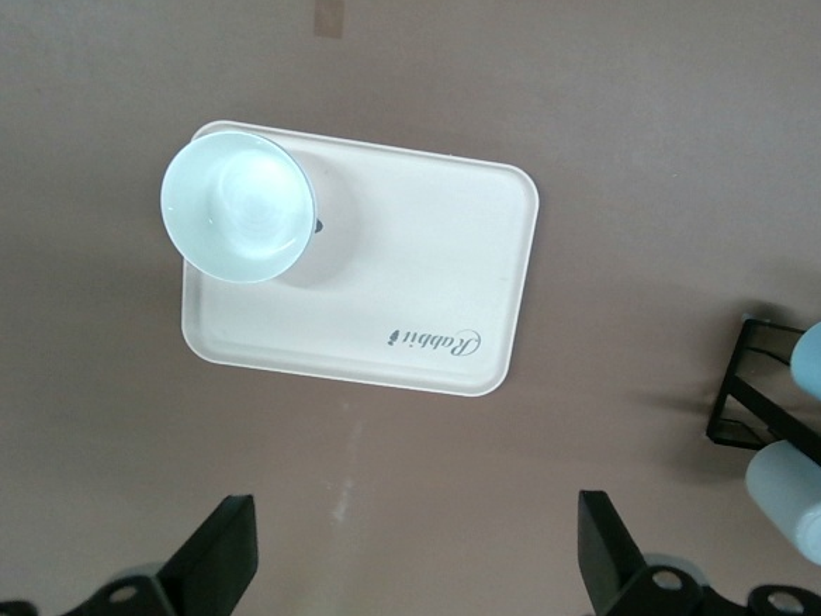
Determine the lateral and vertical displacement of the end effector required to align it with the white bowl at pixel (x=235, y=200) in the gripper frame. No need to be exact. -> 0.18 m left, then 0.12 m up
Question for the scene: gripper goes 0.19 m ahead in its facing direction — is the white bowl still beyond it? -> yes
